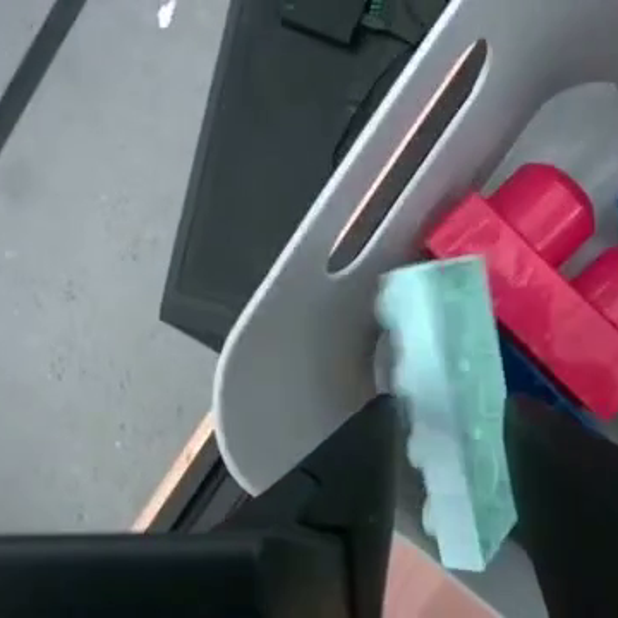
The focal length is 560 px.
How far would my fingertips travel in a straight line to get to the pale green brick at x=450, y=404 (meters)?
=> 0.002 m.
